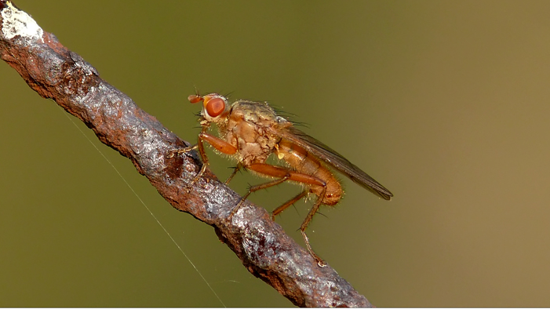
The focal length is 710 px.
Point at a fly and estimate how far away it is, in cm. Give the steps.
Pixel: (283, 142)
Endpoints: (187, 98), (388, 200)
Span in pixels = √((388 - 187)² + (200 - 98)²) = 225 px
Physical span ≈ 1.1 cm
Distance from the camera = focal length · physical span / span in pixels = 710 · 1.1 / 225 = 3.5 cm
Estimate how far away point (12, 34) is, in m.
0.03
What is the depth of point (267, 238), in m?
0.03
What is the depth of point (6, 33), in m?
0.03
